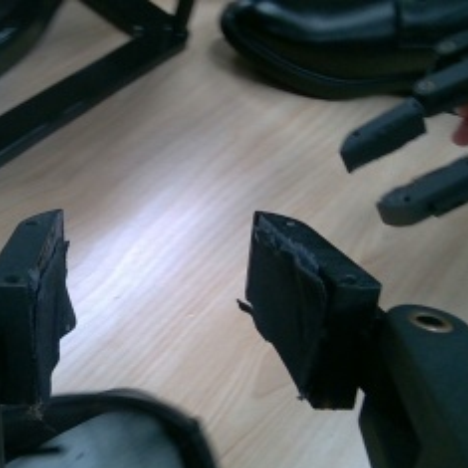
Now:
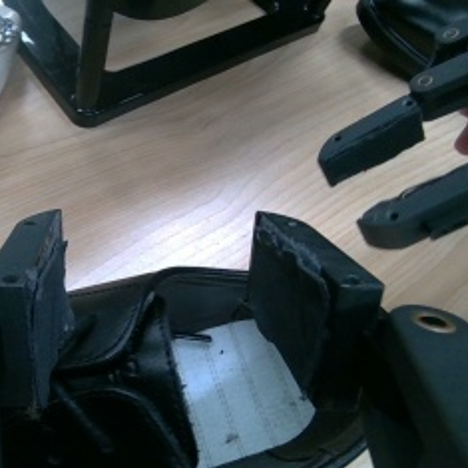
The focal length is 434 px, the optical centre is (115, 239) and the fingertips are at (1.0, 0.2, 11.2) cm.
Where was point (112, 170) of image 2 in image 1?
out of view
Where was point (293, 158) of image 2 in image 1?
[167, 197]
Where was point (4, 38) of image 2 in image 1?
out of view
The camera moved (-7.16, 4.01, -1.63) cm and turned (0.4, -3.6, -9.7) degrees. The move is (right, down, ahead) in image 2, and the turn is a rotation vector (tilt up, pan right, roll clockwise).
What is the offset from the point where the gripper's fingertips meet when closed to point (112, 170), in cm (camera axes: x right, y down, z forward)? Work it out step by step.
Match in image 1: out of view, so can't triangulate
Depth ≈ 28.6 cm
Right of the camera = (x - centre x) · depth / focal length = (112 - 115) · 28.6 / 434 = -0.2 cm
Down from the camera = (y - centre y) · depth / focal length = (170 - 239) · 28.6 / 434 = -4.5 cm
From the fingertips = (right, down, depth) - fingertips = (-0.2, -4.5, 28.6) - (1.0, 0.2, 11.2) = (-1.2, -4.7, 17.4) cm
Is that point where the fingertips would close? no
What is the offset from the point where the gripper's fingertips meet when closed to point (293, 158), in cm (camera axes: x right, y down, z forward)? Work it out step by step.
Match in image 1: (167, 197)
Lens distortion: small
With the camera's turn undone = (167, 197) rotated by (-0.4, 3.6, 9.7) degrees = (201, 211)
Shift in x = 201 - 293 = -92 px
Pixels from centre = 201 - 115 = 86 px
Depth = (focal length · move right - pixels from centre · move ahead) / shift = (434 · (-7.16) - 86 · (-1.63)) / (-92) = (-3107.44 - (-140.18)) / (-92) = -2967.26 / (-92) = 32.3 cm
Right of the camera = (x - centre x) · depth / focal length = (293 - 115) · 32.3 / 434 = 13.2 cm
Down from the camera = (y - centre y) · depth / focal length = (158 - 239) · 32.3 / 434 = -6.0 cm
From the fingertips = (right, down, depth) - fingertips = (13.2, -6.0, 32.3) - (1.0, 0.2, 11.2) = (12.2, -6.2, 21.1) cm
Is that point where the fingertips would close? no
